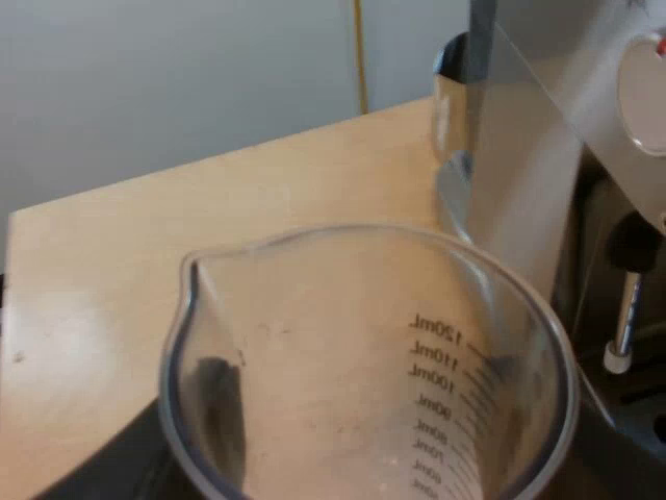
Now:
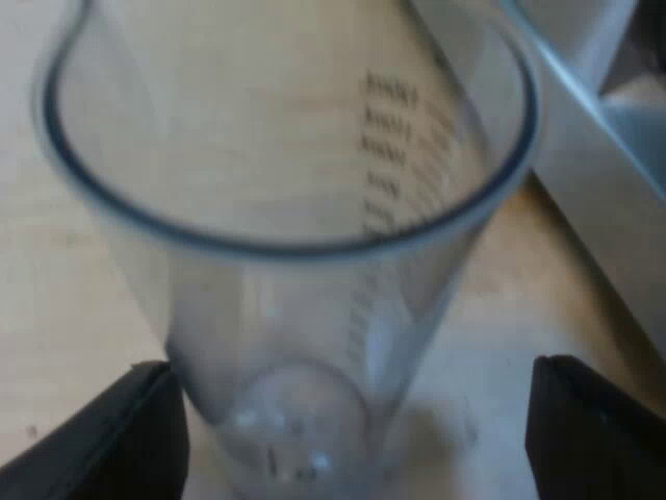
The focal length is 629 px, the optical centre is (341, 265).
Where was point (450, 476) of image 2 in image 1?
out of view
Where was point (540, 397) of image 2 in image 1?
on the gripper
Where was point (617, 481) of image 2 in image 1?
on the gripper
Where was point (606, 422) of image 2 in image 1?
on the gripper
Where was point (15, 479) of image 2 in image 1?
on the gripper
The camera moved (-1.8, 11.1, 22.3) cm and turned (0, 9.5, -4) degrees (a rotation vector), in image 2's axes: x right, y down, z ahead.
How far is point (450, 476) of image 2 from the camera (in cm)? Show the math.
In image 1: out of view, so can't triangulate
Depth ≈ 15.6 cm
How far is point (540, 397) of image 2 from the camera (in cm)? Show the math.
In image 1: it moves with the camera, so can't triangulate
Depth ≈ 11.3 cm
